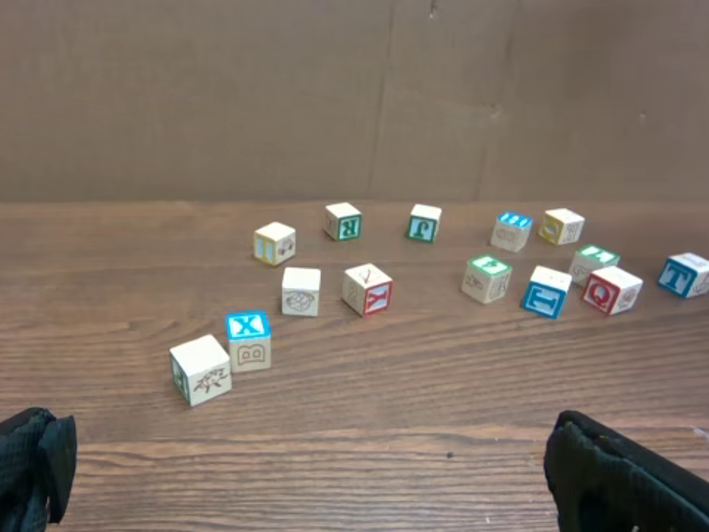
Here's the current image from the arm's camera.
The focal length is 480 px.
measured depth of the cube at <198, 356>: 315 millimetres
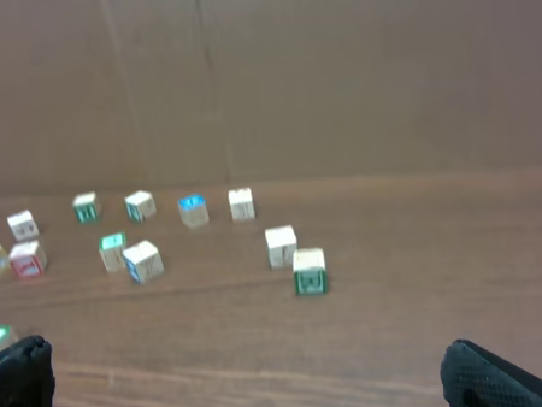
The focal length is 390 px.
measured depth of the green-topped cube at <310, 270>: 365 millimetres
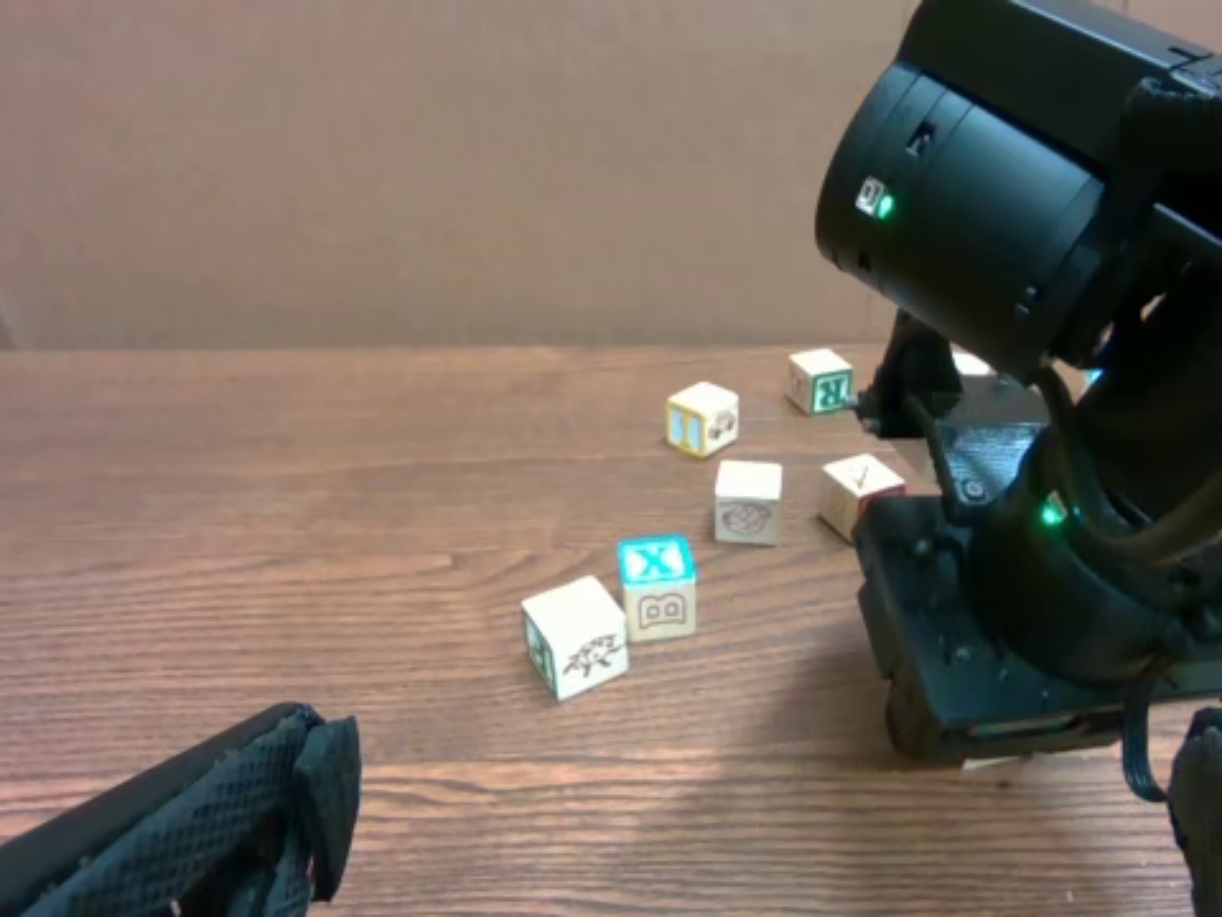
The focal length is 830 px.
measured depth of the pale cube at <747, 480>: 401 millimetres
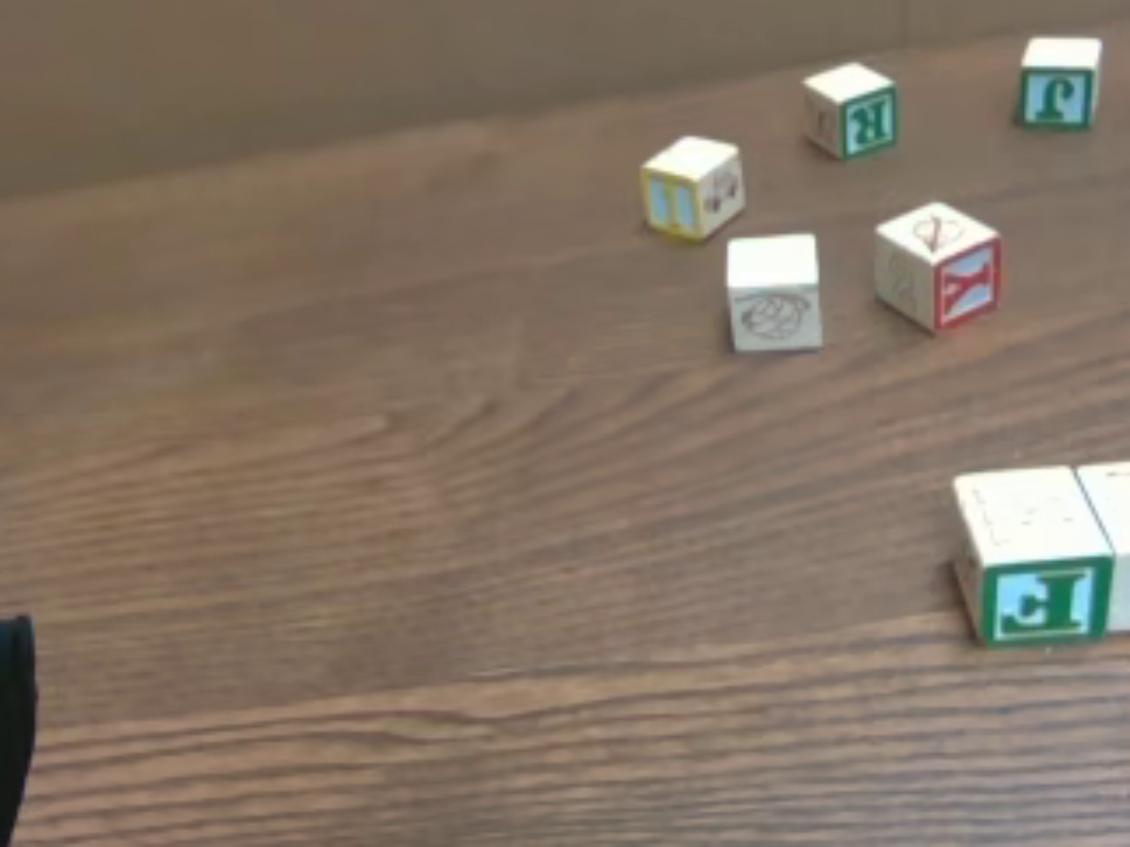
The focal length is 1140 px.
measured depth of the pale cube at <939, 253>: 378 millimetres
